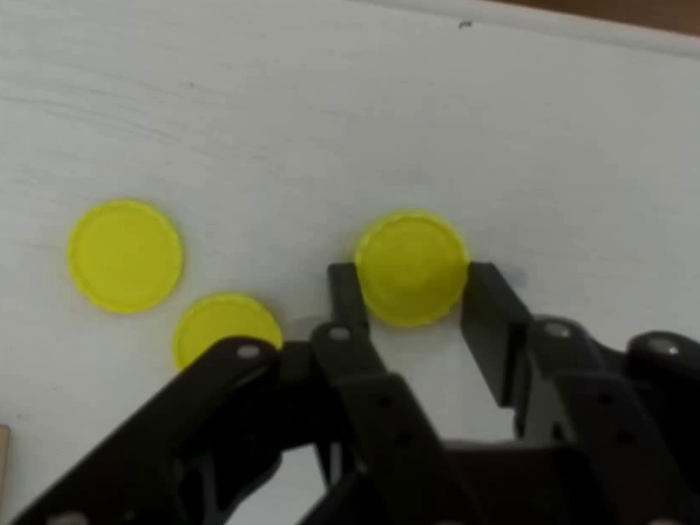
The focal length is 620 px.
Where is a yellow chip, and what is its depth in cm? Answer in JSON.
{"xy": [411, 259], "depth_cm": 16.9}
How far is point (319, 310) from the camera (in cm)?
17.7
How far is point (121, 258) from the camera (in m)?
0.173
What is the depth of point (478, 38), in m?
0.162
